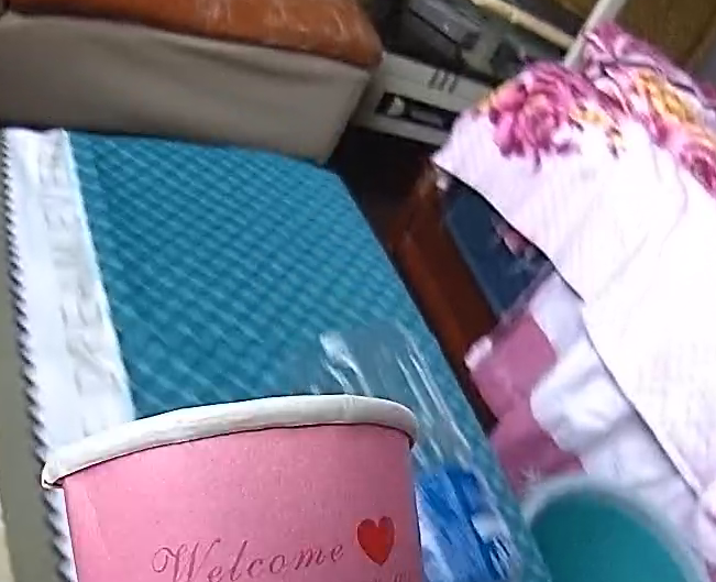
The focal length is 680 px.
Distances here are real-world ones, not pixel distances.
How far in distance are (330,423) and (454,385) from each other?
0.290 meters

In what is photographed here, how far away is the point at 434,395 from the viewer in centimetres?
26.6

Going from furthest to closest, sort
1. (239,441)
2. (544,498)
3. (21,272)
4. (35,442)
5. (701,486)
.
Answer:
(701,486), (544,498), (21,272), (35,442), (239,441)

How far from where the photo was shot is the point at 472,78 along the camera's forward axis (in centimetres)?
154.6

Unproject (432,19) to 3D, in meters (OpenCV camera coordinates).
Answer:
(0.211, -0.726, 1.695)

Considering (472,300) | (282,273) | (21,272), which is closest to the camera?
(21,272)

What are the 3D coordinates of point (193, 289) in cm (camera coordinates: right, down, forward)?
(-8.2, -0.2, 33.4)

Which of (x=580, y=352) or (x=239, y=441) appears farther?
(x=580, y=352)

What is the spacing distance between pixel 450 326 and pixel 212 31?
1.865ft

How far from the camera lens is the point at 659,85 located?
832 millimetres

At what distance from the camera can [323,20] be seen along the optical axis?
42.52 inches

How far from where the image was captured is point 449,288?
945 millimetres

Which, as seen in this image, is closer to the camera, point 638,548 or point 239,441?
point 239,441

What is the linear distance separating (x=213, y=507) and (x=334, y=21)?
44.32 inches

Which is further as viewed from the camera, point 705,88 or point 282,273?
point 705,88

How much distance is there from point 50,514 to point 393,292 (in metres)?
0.246

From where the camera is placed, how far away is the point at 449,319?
94.7 centimetres

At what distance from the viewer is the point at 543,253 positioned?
0.729 m

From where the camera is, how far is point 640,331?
598 millimetres

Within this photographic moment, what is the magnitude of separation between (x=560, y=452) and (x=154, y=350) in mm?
493

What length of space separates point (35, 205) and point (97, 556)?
0.973 ft

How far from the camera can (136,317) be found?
0.996ft

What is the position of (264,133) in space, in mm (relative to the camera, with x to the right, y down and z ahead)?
(-156, -280, 1167)
